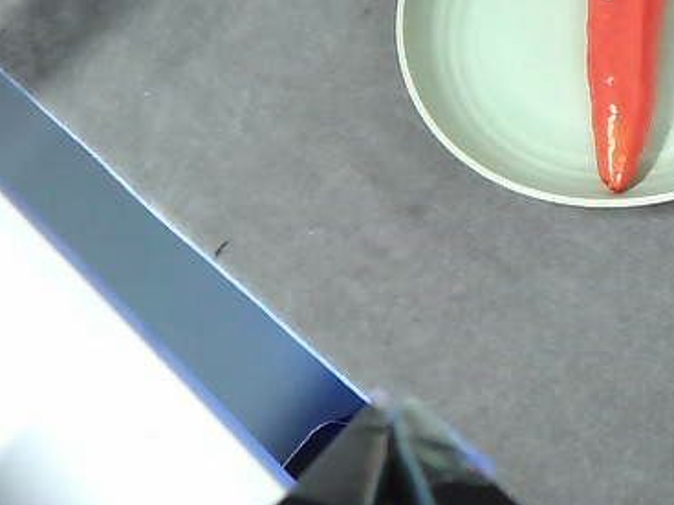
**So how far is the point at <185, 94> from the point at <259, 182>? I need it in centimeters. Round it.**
~7 cm

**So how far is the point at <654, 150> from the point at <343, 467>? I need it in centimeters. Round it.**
~28 cm

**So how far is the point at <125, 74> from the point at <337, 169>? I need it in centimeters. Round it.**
~15 cm

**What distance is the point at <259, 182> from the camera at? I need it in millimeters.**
~410 mm

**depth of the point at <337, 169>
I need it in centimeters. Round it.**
~40 cm

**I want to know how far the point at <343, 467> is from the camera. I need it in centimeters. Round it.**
~10 cm

